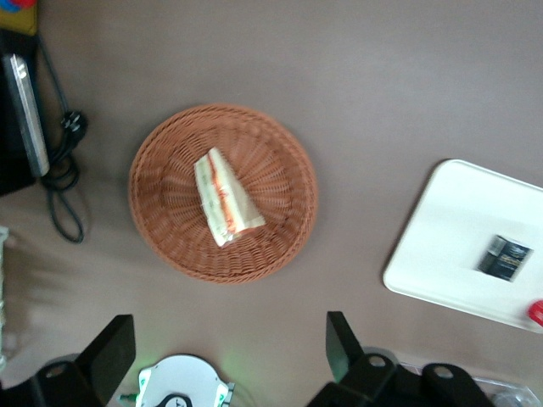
The range from the camera to pixel [53, 132] is 525 millimetres.
Pixel [467, 282] is farther from the camera than pixel [251, 102] by 110 millimetres.
The estimated depth of pixel [153, 264] from the camera is 610 millimetres.
The estimated depth of pixel [510, 324] from the camera is 659 millimetres.
